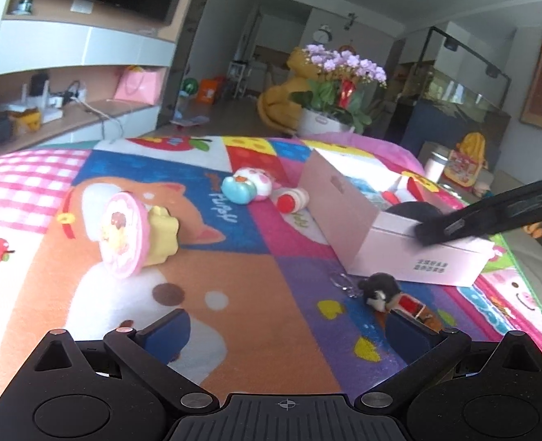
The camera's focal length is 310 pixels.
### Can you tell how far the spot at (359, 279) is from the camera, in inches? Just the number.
10.6

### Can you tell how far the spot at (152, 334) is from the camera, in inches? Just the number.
3.9

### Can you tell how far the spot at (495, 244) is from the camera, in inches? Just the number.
21.0

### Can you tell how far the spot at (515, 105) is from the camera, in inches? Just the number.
76.8

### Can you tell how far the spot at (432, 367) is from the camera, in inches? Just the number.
2.7

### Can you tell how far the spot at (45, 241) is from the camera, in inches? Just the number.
7.4

